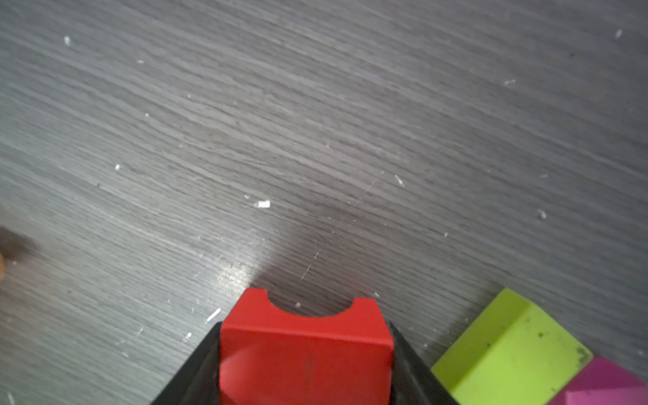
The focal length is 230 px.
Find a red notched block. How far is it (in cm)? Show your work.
Position in the image: (291, 359)
Edges: (220, 346), (393, 346)
Apparent span = 393 - 220 = 173 px
Actual span: about 5.7 cm
Distance = focal length * actual span / apparent span = 230 * 5.7 / 173 = 7.6 cm
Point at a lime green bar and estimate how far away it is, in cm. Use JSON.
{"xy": [514, 357], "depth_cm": 8.5}
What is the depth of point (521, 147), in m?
0.091
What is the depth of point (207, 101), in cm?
10.0
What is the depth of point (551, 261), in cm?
9.4
